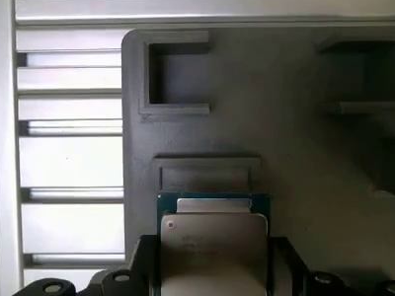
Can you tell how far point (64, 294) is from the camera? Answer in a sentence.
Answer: It's 9.6cm away.
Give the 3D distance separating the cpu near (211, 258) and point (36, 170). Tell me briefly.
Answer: Just about 13.1cm.
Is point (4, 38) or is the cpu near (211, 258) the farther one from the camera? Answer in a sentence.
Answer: The more distant is point (4, 38).
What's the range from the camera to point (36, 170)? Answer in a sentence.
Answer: Point (36, 170) sits about 22.3cm away.
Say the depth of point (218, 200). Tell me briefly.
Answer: Maybe 14.8cm.
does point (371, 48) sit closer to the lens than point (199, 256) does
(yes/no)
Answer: no
